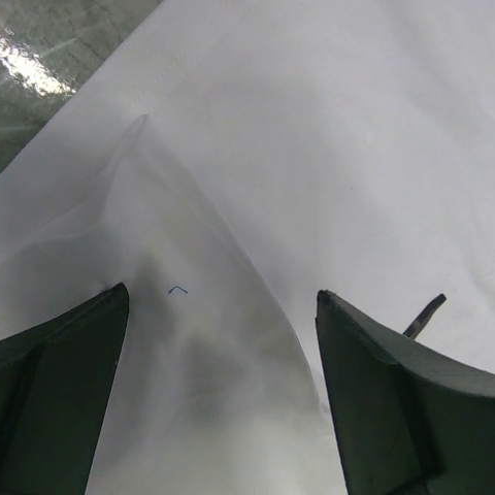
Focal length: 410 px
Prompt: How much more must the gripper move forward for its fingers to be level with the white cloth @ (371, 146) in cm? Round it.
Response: About 7 cm

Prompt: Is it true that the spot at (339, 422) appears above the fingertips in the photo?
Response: No

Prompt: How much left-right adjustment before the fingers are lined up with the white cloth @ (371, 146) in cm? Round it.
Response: 7 cm right

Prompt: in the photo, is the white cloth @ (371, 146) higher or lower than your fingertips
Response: Higher

